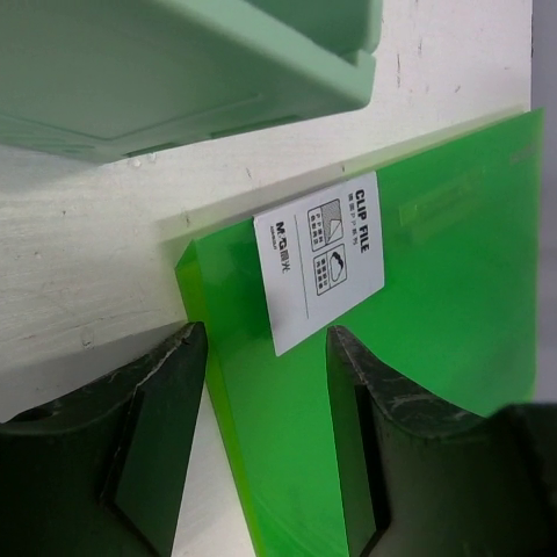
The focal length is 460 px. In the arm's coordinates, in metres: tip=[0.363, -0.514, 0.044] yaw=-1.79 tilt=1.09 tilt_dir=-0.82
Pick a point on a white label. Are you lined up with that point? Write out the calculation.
White label: at (318, 261)
Going straight down, the gripper lands at: (242, 330)
Offset right in the image ≈ 0.032 m
Offset up in the image ≈ 0.023 m
Image right, in the arm's axes = (cos(yaw), sin(yaw)) = (cos(-1.79), sin(-1.79)) = (-0.217, -0.976)
Image up, in the arm's axes = (-sin(yaw), cos(yaw)) = (0.976, -0.217)
Move = offset right × image right + offset up × image up = 0.032 × (-0.217, -0.976) + 0.023 × (0.976, -0.217) = (0.016, -0.036) m
Goal = tip + move = (0.363, -0.514) + (0.016, -0.036) = (0.379, -0.550) m
Distance to move = √(0.016² + (-0.036)²) = 0.039 m
Lined up (within 0.02 m)? 0.039 ≥ 0.02, so no
